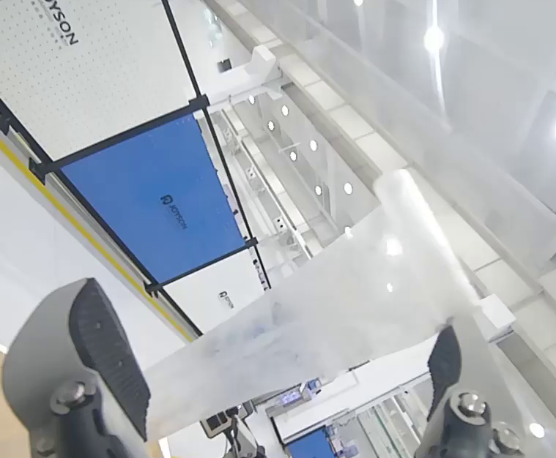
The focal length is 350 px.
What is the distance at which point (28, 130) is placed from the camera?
2108 millimetres

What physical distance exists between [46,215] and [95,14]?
1132mm

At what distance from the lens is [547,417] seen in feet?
15.54

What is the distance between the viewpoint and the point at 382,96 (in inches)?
247.29

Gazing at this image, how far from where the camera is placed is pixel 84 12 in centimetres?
188.1

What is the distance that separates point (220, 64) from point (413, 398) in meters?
7.88

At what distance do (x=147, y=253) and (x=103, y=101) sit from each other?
4.268 feet

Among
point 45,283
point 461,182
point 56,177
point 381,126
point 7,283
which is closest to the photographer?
point 7,283

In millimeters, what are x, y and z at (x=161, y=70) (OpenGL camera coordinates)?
(-685, 924, -2195)

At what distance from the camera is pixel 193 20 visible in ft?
26.13

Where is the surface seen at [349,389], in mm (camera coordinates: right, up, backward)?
(1301, -2867, -5898)

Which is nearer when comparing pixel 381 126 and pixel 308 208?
pixel 381 126

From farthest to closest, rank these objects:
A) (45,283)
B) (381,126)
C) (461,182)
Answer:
(381,126) → (461,182) → (45,283)

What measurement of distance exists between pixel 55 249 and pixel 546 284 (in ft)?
18.98

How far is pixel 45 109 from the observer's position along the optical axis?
6.812 feet

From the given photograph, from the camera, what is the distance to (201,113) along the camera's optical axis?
250.6cm

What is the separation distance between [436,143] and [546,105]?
1.60m

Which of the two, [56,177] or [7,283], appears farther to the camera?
[56,177]

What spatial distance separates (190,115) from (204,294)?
193.8cm

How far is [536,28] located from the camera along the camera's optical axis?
3.98 metres

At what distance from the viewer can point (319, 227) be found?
7900 millimetres

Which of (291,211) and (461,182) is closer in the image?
(461,182)

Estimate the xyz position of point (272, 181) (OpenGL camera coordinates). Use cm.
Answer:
(-10.7, 103.7, -811.5)
